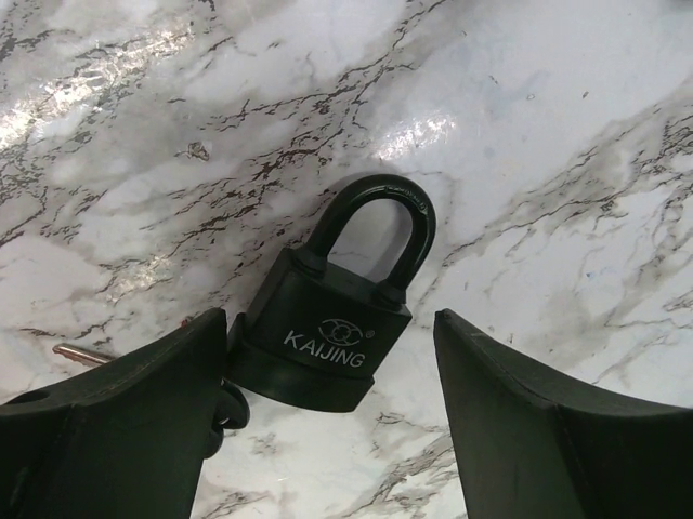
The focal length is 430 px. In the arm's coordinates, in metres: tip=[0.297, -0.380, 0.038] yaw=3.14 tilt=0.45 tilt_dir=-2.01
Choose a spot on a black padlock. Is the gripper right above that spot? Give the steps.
Black padlock: at (318, 329)
Where the gripper would land: (331, 318)
Gap right in the image ~ -0.005 m
Gap up in the image ~ -0.001 m
Image right, in the arm's axes = (cos(yaw), sin(yaw)) = (cos(3.14), sin(3.14)) = (-1.000, 0.002)
Image up, in the arm's axes = (-sin(yaw), cos(yaw)) = (-0.002, -1.000)
Move = gap right * image right + gap up * image up = -0.005 * (-1.000, 0.002) + (-0.001) * (-0.002, -1.000) = (0.005, 0.001) m
Goal = tip + move = (0.297, -0.380) + (0.005, 0.001) = (0.302, -0.379) m
Length of the move = sqrt(0.005**2 + 0.001**2) = 0.005 m
Lined up (within 0.02 m)? 0.005 < 0.02, so yes
